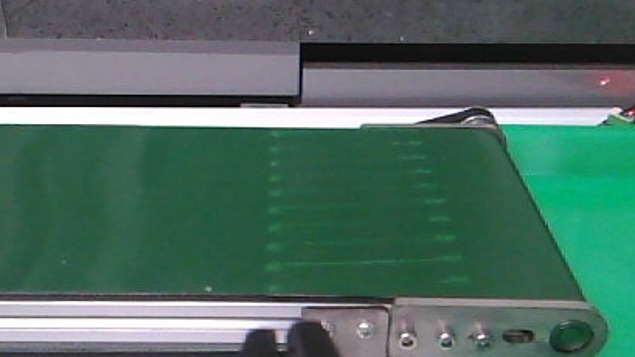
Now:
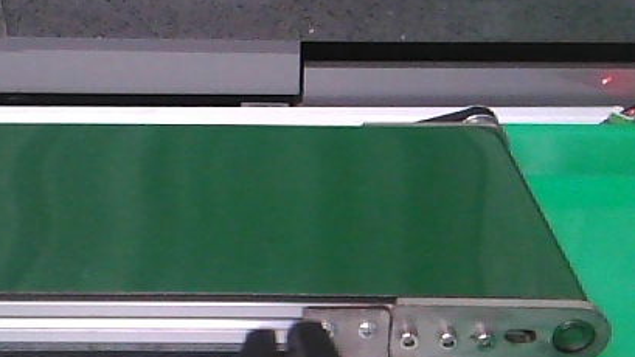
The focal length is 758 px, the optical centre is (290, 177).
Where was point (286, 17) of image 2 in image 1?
[285, 18]
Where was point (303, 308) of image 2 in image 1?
[302, 308]
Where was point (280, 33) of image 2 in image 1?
[279, 34]
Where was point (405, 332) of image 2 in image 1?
[404, 333]
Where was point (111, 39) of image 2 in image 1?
[110, 40]
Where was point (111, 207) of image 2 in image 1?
[110, 207]
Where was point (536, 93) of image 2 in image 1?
[535, 95]
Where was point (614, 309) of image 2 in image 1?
[611, 310]
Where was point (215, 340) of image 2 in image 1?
[215, 340]
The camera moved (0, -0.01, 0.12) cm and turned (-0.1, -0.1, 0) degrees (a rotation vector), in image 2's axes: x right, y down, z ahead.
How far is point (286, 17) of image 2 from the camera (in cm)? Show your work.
Same point in image 1: (285, 18)
Lens distortion: small
Without the rotation = (285, 18) rotated by (0.1, 0.1, 0) degrees = (286, 17)
Disparity in x = 286 - 286 = 0 px, too small to triangulate
Estimated depth ≈ 56.7 cm
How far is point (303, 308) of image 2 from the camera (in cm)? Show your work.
Same point in image 1: (302, 308)
Lens distortion: small
Without the rotation = (302, 308) rotated by (0.1, 0.1, 0) degrees = (303, 307)
Disparity in y = 307 - 308 = -1 px, too small to triangulate
Estimated depth ≈ 28.9 cm
